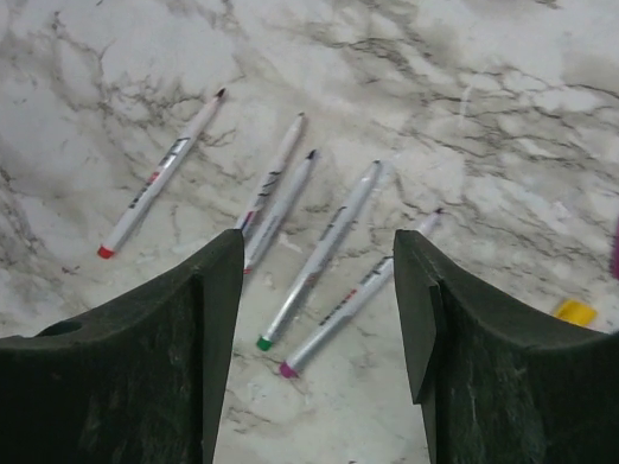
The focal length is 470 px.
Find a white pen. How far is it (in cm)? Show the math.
Pixel: (167, 166)
Endpoints: (103, 256), (223, 87)
Size in the image = √((223 − 103)² + (256 − 87)²) = 207 px
Real size ≈ 13.7 cm
Depth = focal length × real size ÷ size in the image = 470 × 13.7 ÷ 207 = 31.1 cm
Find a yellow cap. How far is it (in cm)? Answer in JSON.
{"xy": [570, 310], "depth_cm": 24.3}
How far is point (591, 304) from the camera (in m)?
0.248
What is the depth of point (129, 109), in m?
0.316
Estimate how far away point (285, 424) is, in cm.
27.4
